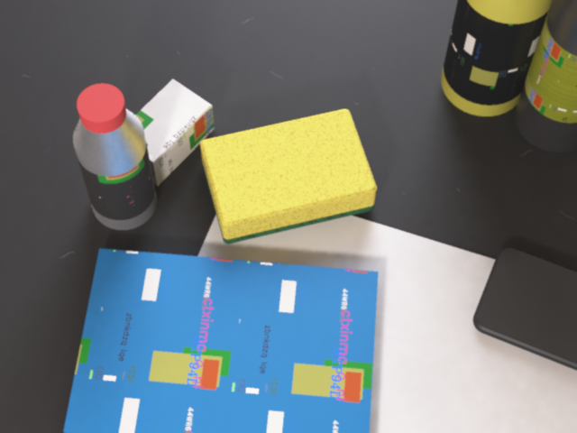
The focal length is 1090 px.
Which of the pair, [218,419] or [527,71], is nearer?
[218,419]

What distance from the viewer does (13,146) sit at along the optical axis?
2.725 feet

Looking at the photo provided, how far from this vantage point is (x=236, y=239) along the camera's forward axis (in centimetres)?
78.6

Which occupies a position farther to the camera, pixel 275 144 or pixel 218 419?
pixel 275 144

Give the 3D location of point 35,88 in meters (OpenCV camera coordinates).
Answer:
(-0.198, -0.100, 0.857)

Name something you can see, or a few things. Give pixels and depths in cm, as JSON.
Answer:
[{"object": "sponge", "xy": [288, 176], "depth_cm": 78.3}, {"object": "bottle", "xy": [114, 159], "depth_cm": 71.7}]

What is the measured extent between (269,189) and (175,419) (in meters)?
0.17

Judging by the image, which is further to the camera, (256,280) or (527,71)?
(527,71)

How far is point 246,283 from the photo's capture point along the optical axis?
2.495 ft

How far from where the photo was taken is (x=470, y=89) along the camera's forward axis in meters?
0.82

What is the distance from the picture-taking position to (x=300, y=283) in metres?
0.76

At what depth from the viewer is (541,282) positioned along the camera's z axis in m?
0.77

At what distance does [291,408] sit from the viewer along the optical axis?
0.72 meters

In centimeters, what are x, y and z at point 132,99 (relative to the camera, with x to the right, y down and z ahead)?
(-12.2, -9.1, 85.3)

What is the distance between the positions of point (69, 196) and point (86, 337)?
122mm

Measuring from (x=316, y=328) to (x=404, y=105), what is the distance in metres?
0.21

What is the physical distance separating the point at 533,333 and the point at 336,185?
17.1 centimetres

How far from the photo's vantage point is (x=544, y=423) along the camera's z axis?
72.7cm
